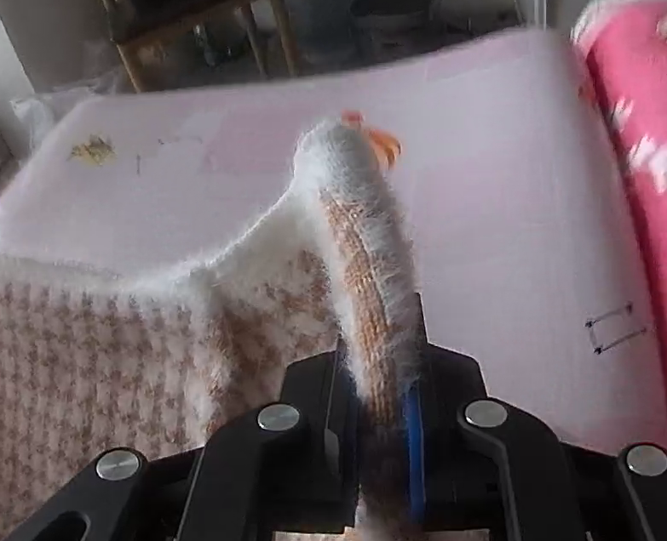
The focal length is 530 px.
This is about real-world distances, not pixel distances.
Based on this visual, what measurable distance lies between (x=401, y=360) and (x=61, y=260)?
1.305 feet

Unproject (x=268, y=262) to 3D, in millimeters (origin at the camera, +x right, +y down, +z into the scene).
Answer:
(-17, -2, 141)

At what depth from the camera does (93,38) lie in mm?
1476

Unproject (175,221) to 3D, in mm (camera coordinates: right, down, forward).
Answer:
(-128, -37, 409)

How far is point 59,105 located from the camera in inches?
51.90

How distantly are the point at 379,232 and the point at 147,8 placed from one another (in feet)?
3.765

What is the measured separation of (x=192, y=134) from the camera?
485 mm

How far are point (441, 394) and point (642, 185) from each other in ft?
0.913

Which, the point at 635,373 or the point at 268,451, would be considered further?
the point at 635,373

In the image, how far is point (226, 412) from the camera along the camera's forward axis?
5.67 inches

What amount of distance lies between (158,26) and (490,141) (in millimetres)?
877

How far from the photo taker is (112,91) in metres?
1.376

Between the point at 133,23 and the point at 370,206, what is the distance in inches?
42.98

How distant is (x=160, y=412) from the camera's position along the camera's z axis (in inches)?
5.96

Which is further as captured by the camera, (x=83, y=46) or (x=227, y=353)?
(x=83, y=46)

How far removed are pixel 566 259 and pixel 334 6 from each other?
56.50 inches

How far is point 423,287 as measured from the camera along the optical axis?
0.303 m

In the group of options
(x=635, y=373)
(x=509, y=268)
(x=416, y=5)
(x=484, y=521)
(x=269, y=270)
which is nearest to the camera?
(x=484, y=521)

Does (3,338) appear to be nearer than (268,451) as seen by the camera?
No

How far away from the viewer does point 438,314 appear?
287 mm

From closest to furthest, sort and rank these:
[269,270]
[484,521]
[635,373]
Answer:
[484,521]
[269,270]
[635,373]

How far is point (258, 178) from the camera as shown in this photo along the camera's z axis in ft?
1.377

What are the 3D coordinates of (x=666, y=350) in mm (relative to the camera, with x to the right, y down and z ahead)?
(171, 48, 233)
